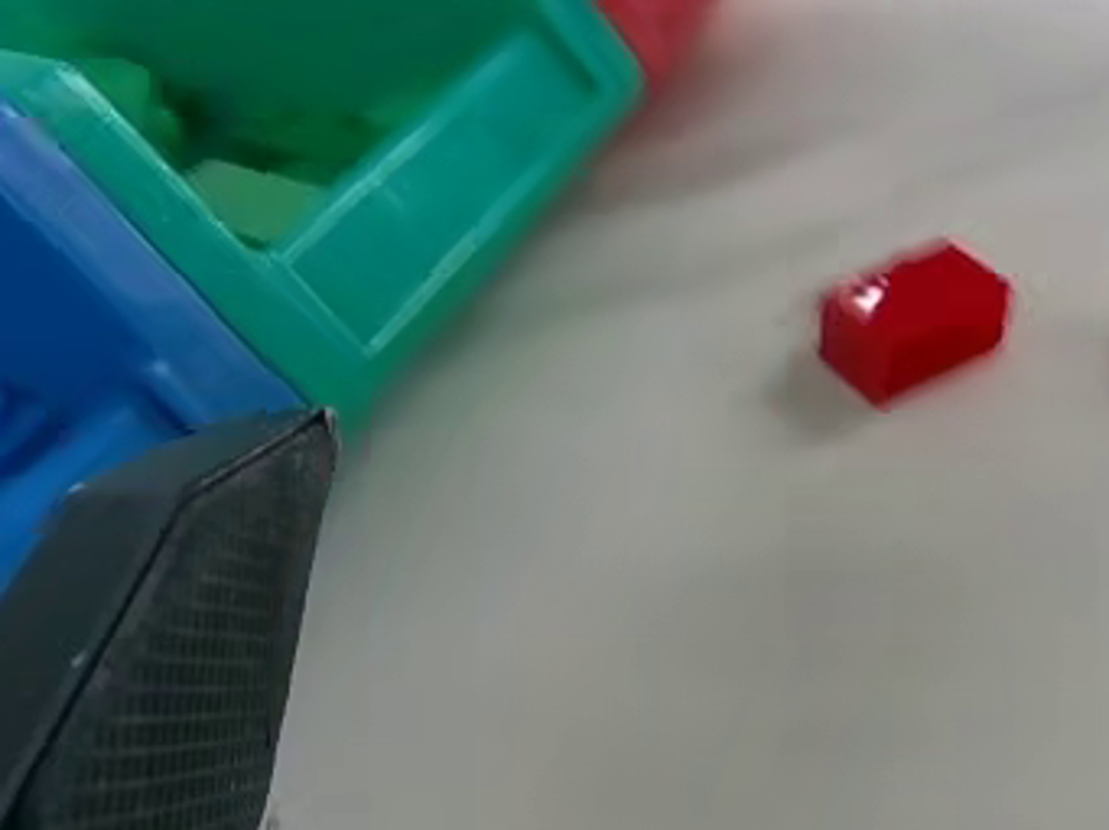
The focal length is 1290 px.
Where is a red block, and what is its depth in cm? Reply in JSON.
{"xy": [925, 314], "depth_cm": 23.5}
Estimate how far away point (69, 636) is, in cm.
6.3
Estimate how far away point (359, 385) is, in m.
0.19
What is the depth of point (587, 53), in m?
0.25
